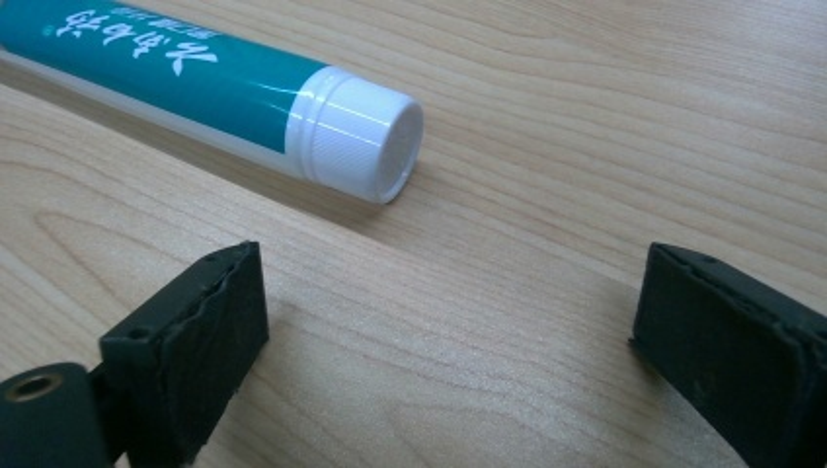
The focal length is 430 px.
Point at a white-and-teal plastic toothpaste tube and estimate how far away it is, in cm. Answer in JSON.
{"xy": [250, 98], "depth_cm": 9.8}
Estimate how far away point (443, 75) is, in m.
0.139
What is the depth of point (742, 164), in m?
0.123
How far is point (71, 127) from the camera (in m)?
0.129
